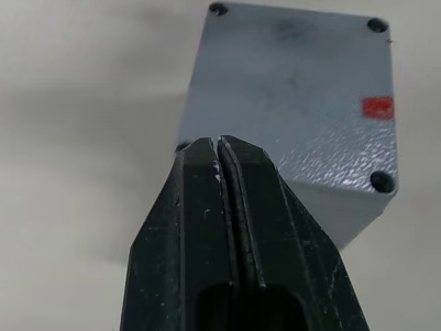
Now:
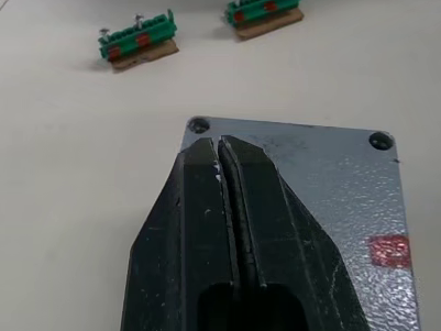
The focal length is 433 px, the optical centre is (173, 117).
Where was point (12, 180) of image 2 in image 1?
[38, 68]
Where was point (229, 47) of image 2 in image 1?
out of view
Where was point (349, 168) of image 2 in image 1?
[342, 47]
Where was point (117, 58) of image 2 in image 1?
out of view
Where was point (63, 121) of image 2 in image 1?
[84, 19]
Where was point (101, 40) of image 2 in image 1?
out of view
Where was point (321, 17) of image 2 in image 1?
out of view
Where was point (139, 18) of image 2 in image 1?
out of view
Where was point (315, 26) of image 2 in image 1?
out of view
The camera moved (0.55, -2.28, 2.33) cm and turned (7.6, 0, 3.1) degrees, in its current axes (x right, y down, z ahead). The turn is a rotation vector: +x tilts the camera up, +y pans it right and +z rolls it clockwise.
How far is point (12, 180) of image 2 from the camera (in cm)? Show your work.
Match in image 1: (38, 68)
Lens distortion: small
Corrected for the turn = (38, 68) rotated by (-7.6, 0, -3.1) degrees = (38, 133)
Disparity in y = 133 − 180 = -47 px
Pixels from centre = 133 − 117 = 16 px
Depth = (focal length × move down − pixels from centre × move ahead) / disparity = (433 × (-2.28) − 16 × 2.33) / (-47) = (-987.24 − 37.28) / (-47) = -1024.52 / (-47) = 21.8 cm
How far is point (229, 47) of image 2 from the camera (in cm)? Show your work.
Match in image 1: out of view, so can't triangulate
Depth ≈ 25.3 cm
